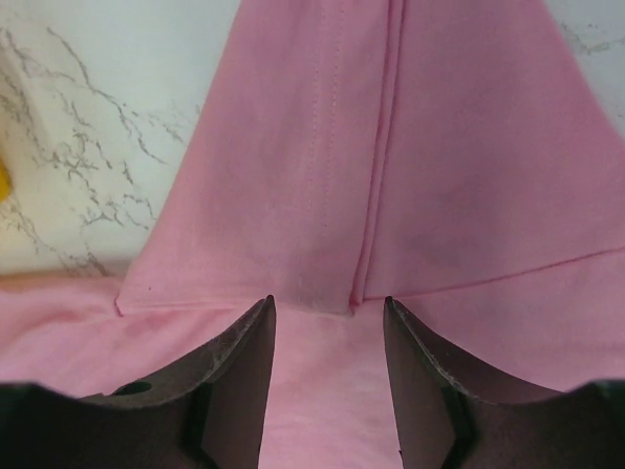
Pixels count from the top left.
would 8 cm of forward travel leave the gripper short of the pink cloth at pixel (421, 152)
(yes/no)
Answer: no
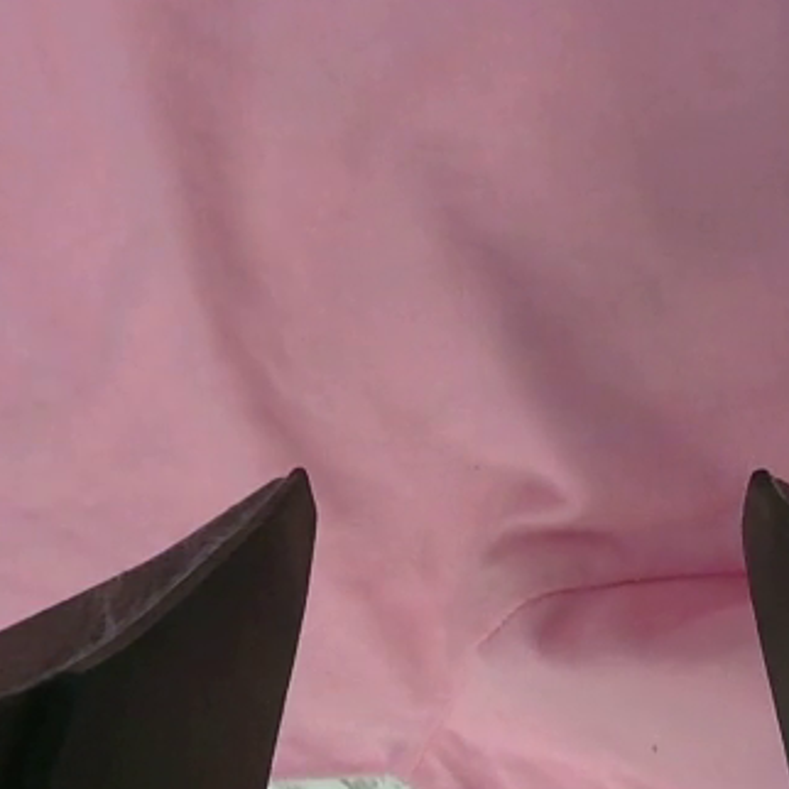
would 4.7 cm of forward travel leave the gripper short of the pink t-shirt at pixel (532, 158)
(yes/no)
Answer: yes
